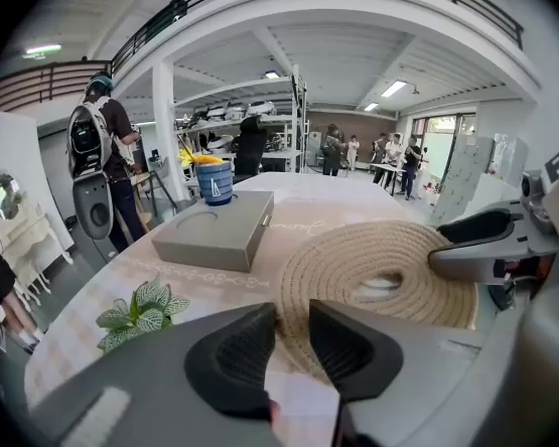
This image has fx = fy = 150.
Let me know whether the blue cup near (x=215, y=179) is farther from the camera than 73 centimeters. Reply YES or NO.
NO
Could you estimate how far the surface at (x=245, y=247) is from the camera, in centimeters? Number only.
20.4
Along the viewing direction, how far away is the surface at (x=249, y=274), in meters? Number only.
0.224
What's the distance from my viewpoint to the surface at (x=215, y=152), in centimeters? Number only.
200.4
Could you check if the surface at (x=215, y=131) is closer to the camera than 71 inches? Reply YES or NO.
NO
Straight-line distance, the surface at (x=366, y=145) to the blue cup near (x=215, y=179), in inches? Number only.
262.9
